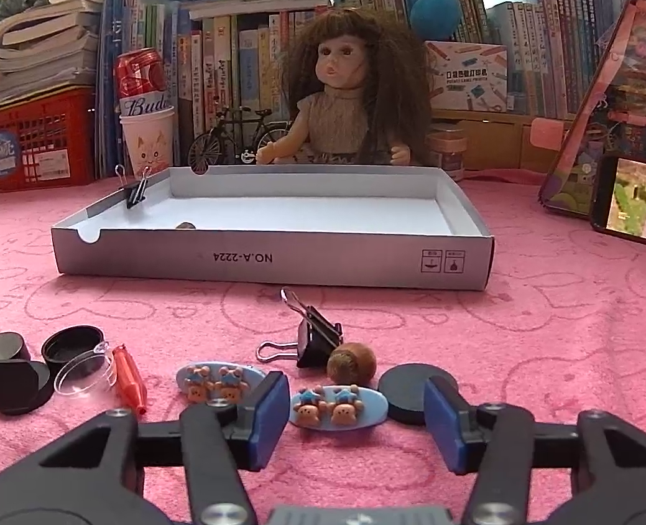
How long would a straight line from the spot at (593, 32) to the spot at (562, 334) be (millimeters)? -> approximately 593 mm
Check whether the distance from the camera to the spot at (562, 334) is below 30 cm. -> yes
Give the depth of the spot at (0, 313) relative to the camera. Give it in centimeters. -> approximately 25.2 cm
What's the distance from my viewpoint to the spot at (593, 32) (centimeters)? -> approximately 56.3 cm
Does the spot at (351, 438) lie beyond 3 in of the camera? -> yes
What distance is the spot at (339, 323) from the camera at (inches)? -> approximately 9.3 in
